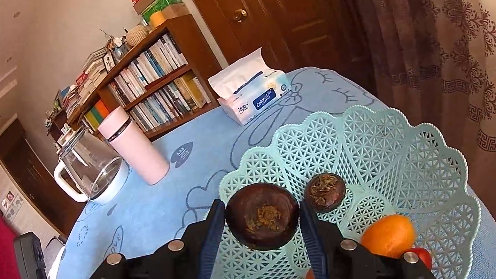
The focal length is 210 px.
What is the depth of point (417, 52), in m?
0.526
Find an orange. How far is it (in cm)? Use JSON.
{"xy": [389, 235], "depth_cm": 11.6}
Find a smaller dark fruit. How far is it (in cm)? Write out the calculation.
Pixel: (324, 192)
Edge pixels: (312, 177), (339, 206)
Span in pixels = √((339 - 312)² + (206 - 177)²) = 40 px
True span ≈ 3.7 cm
Depth = focal length · true span / span in pixels = 210 · 3.7 / 40 = 19.4 cm
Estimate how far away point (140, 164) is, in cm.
36.7
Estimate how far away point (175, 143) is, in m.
0.484
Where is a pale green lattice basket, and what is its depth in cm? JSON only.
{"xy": [385, 146], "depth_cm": 18.2}
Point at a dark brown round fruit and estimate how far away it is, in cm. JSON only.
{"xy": [262, 221], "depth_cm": 11.1}
